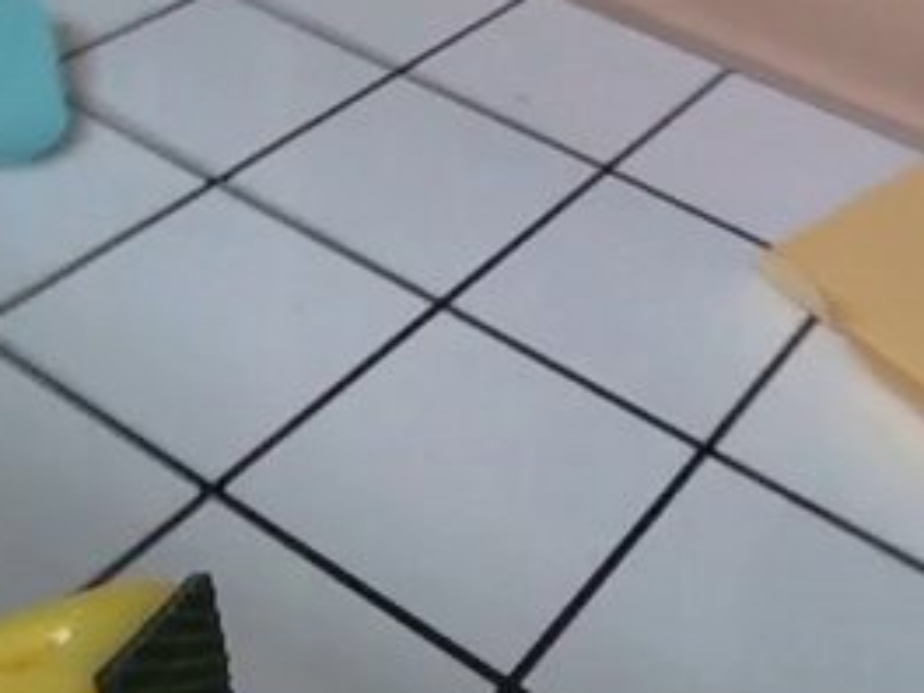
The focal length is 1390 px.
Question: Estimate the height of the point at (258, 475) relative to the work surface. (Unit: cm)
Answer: It's 0.0 cm up.

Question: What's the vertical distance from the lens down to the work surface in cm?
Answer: The camera is at 30.2 cm.

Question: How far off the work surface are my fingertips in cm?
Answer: The drop is 22.2 cm.

